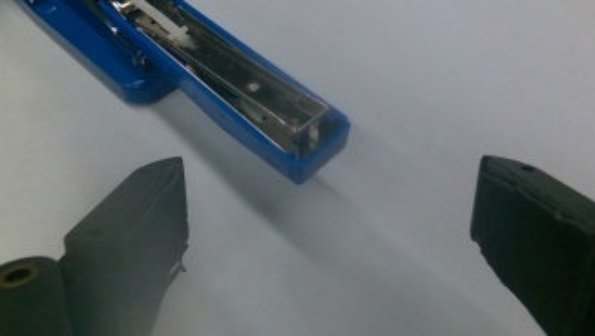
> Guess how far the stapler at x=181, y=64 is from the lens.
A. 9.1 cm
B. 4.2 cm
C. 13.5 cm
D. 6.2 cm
C.
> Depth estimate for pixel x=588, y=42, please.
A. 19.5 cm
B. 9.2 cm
A.
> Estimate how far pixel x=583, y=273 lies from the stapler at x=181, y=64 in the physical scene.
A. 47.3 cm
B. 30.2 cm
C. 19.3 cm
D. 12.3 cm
D.
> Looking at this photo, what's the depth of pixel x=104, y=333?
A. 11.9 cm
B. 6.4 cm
B.
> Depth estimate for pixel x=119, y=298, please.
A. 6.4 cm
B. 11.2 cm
A.
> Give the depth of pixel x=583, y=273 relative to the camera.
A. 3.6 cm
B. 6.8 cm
B.
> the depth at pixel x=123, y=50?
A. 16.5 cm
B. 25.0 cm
A.
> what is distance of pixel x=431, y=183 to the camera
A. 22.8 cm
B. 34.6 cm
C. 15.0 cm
C.
